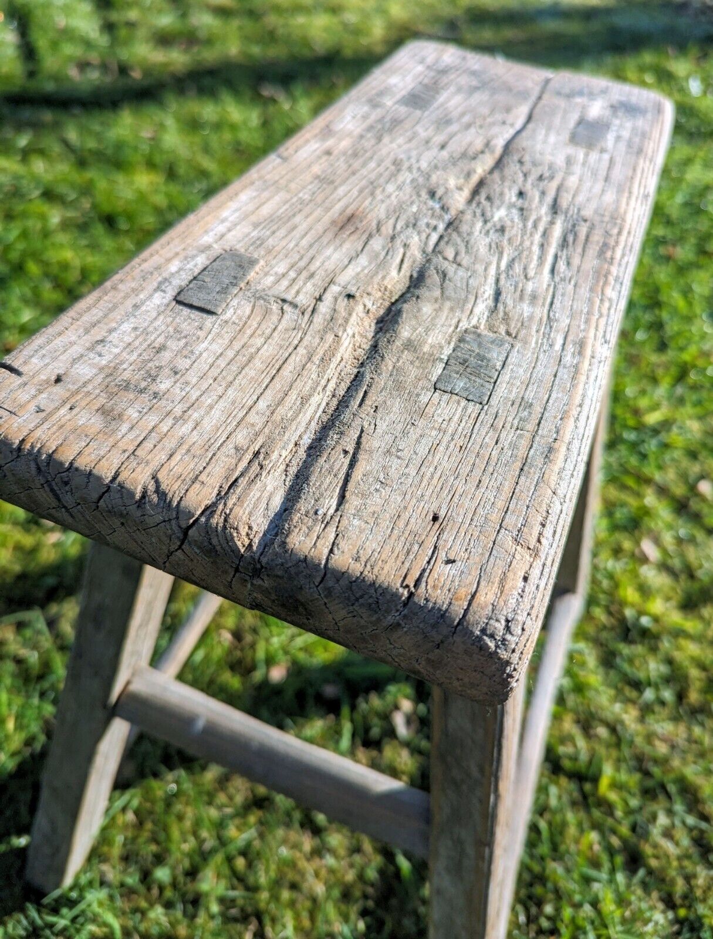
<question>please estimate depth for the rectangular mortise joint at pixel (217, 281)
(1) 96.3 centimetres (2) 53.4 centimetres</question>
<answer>2</answer>
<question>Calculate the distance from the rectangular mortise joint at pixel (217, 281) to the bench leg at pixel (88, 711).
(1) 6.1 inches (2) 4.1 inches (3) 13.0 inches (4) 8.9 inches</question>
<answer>4</answer>
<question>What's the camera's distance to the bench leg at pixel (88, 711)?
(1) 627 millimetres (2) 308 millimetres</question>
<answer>1</answer>
